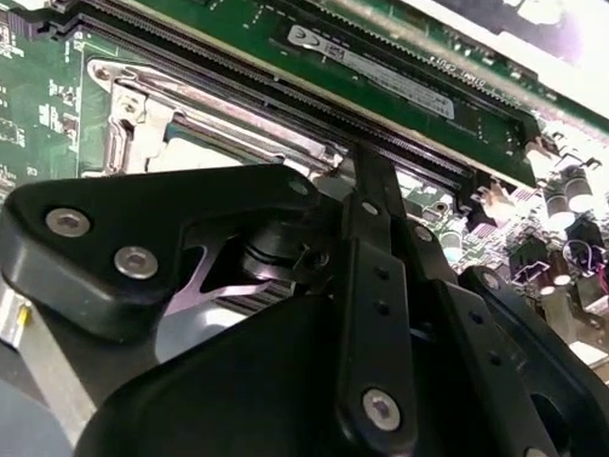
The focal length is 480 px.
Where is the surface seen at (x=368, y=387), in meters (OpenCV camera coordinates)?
(0.009, 0.022, 0.067)

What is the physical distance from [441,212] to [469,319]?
0.093m

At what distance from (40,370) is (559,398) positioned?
9.6cm

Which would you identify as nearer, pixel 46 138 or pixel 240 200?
pixel 240 200

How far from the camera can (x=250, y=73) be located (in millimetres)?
147

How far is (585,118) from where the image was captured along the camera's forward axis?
0.204 ft

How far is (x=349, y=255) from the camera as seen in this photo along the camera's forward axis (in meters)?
0.095

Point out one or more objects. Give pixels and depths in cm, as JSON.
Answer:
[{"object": "seated memory stick", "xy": [379, 75], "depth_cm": 12.3}]

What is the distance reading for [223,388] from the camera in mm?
67

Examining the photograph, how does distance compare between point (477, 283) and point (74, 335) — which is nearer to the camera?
point (74, 335)

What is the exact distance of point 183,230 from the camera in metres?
0.087

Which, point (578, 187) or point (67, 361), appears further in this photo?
point (578, 187)

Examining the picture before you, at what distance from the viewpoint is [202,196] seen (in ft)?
0.317

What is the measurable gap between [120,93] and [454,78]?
108 millimetres

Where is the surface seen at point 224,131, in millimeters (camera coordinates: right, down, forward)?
(-27, -33, 166)

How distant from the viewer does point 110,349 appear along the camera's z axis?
7.5 cm

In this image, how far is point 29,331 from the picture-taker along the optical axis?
0.078 meters

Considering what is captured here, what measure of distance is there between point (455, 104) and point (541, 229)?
0.073 m
